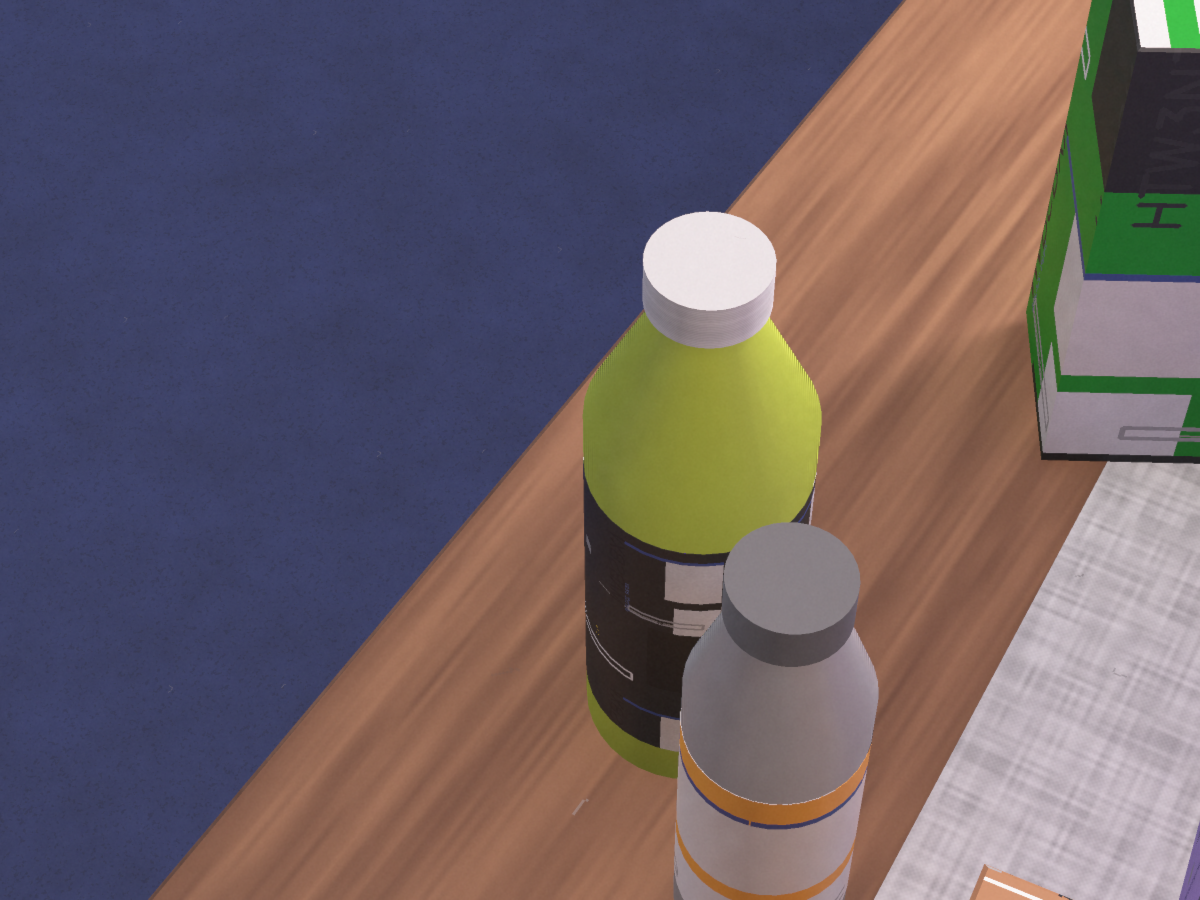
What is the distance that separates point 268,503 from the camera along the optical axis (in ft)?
5.141

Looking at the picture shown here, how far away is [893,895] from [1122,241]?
18.8cm

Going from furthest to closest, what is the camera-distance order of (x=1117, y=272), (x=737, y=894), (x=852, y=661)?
(x=1117, y=272) > (x=737, y=894) > (x=852, y=661)

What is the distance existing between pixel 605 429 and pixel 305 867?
0.163 m

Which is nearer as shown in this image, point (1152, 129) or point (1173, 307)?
point (1152, 129)

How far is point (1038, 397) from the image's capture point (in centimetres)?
73.2

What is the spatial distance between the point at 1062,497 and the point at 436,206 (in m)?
1.063

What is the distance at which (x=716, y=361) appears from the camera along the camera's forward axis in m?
0.541

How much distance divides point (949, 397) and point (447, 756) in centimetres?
20.0

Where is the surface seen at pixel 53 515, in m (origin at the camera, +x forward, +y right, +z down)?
(1.562, -0.360, 0.043)

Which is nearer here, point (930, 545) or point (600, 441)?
point (600, 441)

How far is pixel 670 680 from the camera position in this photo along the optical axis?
62.0cm

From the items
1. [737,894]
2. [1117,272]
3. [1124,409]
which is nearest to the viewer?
[737,894]

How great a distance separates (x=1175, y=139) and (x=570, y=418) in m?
0.213

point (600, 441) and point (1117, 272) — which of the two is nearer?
point (600, 441)

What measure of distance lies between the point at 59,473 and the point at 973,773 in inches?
40.84

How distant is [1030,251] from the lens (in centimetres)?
78.1

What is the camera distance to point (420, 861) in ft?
2.114

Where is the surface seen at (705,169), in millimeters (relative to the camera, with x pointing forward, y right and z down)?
(1754, 78, -208)

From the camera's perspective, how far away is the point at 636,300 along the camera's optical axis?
167.5 cm

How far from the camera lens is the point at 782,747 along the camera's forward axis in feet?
1.767

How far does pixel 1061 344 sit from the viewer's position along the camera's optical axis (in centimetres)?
69.3

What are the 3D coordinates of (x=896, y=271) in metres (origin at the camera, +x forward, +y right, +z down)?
(0.775, 0.097, -0.058)
